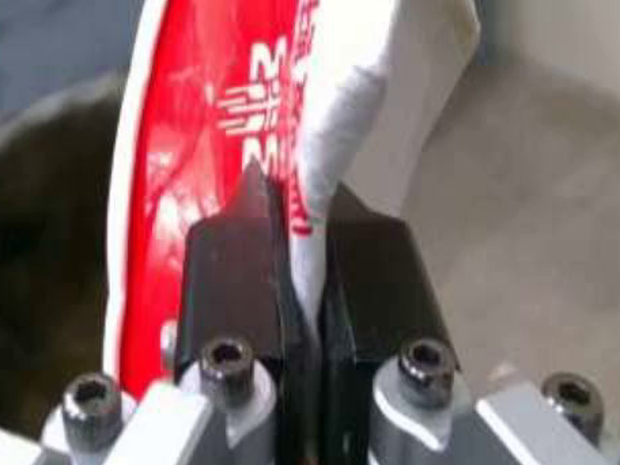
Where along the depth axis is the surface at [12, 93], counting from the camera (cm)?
76.3 centimetres

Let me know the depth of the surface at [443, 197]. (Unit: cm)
94.9 centimetres

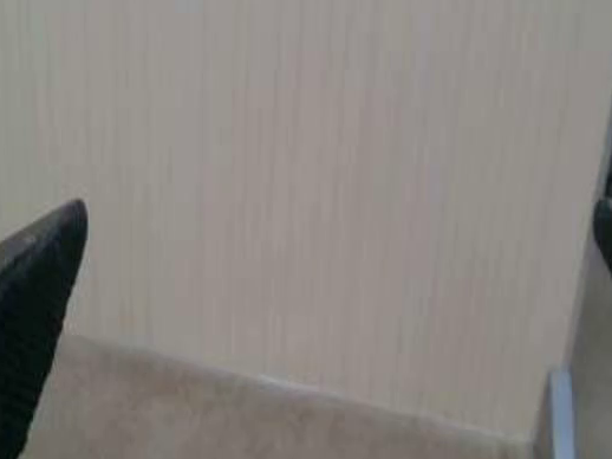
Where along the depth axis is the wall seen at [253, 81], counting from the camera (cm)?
79.0 centimetres

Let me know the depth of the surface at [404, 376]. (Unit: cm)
87.6 centimetres

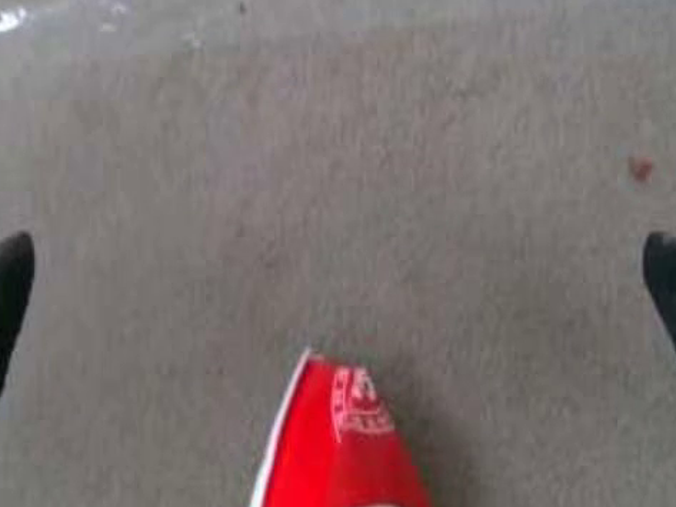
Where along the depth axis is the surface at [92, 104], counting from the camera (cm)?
35.5 centimetres

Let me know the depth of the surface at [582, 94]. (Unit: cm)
26.9 centimetres

